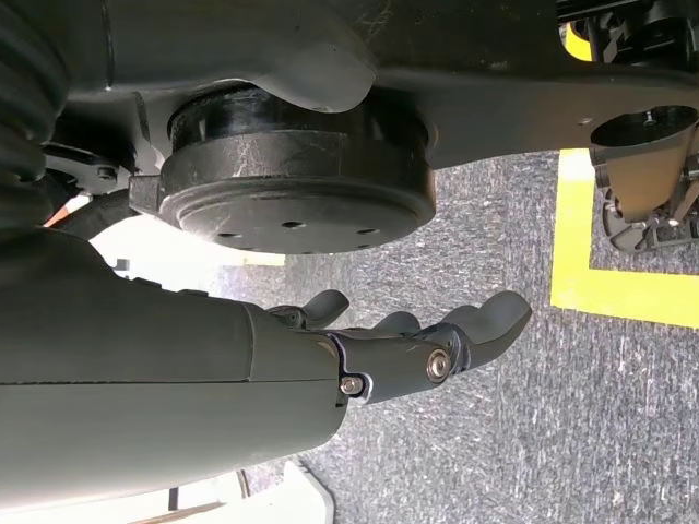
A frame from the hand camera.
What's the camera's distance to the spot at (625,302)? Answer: 0.62 meters
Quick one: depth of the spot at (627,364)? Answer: 0.62 meters
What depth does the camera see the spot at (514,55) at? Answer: 0.20 meters
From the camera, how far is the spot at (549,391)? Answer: 0.70 meters
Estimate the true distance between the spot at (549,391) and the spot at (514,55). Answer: 0.62 meters
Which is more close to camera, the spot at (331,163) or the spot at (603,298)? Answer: the spot at (331,163)
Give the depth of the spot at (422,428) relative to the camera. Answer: 0.91 meters
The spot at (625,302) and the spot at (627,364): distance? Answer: 0.08 meters
